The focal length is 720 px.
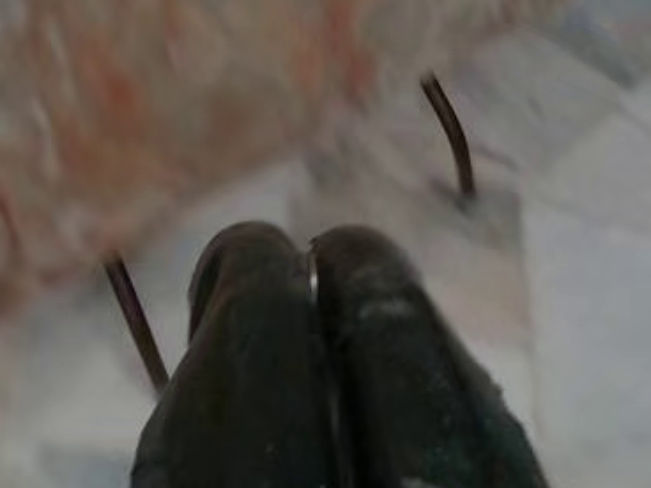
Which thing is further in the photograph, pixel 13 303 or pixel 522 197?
pixel 522 197

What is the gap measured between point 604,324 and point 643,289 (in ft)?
0.233

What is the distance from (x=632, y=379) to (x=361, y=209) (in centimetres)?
37.0

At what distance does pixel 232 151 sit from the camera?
657 mm

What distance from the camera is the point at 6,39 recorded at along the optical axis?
17.92 inches

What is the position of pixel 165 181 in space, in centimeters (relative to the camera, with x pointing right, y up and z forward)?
(-14.4, 5.6, 62.9)

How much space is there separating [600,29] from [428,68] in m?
0.491

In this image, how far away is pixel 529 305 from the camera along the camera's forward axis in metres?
0.866

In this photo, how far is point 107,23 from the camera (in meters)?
0.494

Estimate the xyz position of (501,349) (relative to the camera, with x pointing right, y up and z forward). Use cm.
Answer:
(19.9, -12.0, 83.8)

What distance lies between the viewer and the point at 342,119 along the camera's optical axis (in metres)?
0.725

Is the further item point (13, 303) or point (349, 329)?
point (13, 303)

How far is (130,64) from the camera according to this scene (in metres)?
0.527

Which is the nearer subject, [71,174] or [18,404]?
[71,174]

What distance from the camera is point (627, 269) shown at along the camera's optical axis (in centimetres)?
88.9

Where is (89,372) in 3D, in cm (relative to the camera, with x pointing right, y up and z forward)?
(-27.8, -15.0, 82.7)

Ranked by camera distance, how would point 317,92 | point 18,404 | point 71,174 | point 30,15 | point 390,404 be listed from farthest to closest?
point 18,404 > point 317,92 > point 71,174 > point 30,15 > point 390,404

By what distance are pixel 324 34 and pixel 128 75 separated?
0.621ft

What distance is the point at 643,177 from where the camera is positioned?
957 millimetres

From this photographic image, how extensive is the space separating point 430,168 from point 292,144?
1.043ft

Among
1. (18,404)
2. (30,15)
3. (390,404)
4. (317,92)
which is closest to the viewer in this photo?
(390,404)

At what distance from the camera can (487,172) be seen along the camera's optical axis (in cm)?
96.6

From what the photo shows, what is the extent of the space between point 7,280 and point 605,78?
86.0cm
